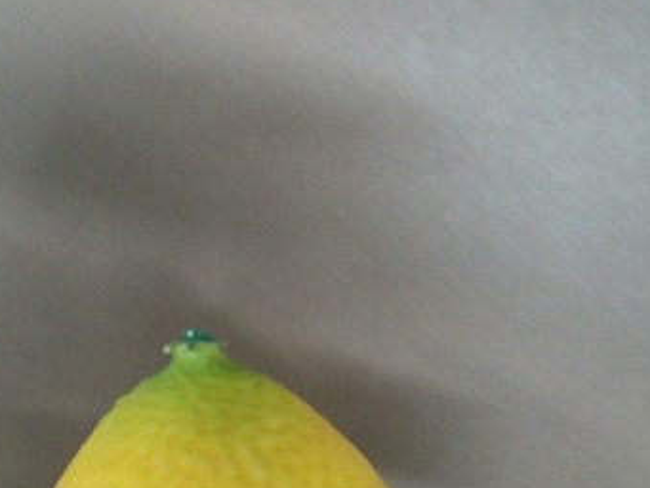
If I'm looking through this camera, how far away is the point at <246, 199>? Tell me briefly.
Roughly 19 cm.
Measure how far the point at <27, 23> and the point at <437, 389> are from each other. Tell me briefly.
14 cm
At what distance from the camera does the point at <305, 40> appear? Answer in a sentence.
The point at <305, 40> sits about 18 cm away.
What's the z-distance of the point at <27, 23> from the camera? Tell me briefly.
Close to 19 cm.
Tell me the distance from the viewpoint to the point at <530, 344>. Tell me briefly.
Close to 20 cm.
